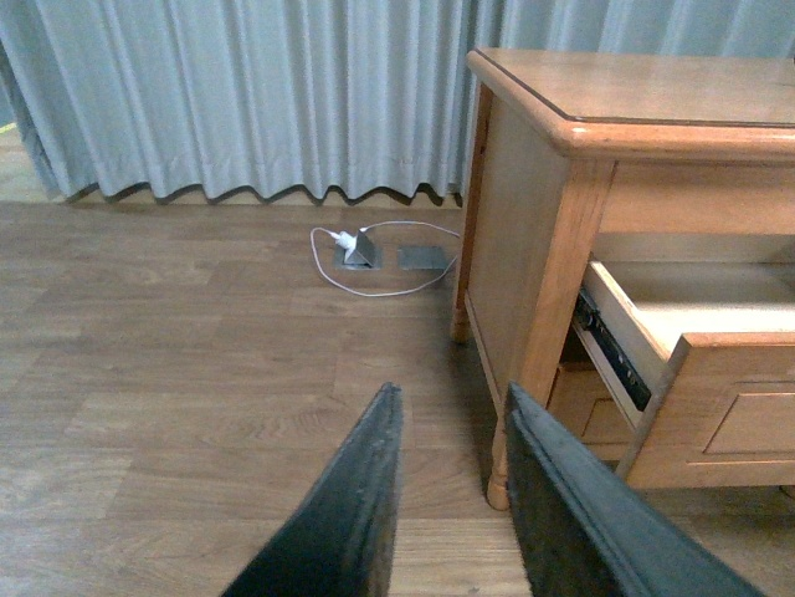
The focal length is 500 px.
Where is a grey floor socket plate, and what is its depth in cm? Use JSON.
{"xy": [426, 256], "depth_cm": 125.8}
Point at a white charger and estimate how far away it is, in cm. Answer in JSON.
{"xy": [354, 244], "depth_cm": 122.3}
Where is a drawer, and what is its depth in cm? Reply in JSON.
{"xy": [696, 340], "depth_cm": 29.5}
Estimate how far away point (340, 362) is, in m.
0.916
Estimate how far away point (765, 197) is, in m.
0.400
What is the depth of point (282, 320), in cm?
101.7
